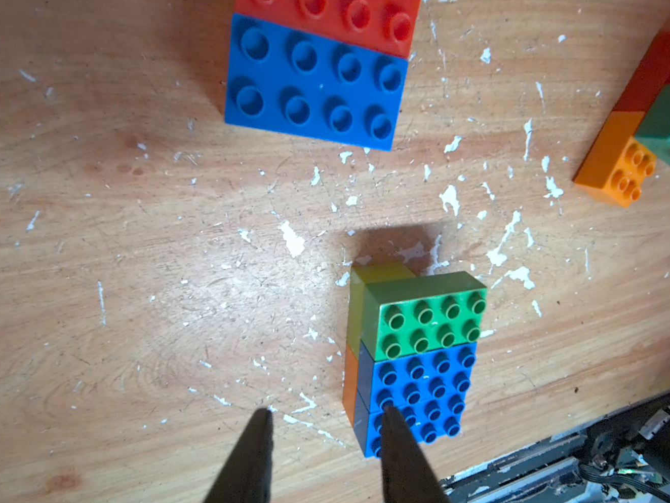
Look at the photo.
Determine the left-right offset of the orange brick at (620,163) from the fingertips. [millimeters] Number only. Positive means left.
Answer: -183
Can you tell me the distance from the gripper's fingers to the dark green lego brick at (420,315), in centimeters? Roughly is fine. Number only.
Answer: 9
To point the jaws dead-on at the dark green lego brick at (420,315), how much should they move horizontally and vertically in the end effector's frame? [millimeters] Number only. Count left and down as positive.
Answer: -46, 20
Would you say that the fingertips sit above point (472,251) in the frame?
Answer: no
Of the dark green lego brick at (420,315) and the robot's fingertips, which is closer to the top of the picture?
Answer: the dark green lego brick at (420,315)
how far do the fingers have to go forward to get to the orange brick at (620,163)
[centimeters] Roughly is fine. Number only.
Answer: 15
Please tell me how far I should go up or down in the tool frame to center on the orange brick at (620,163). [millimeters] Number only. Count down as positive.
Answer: -29
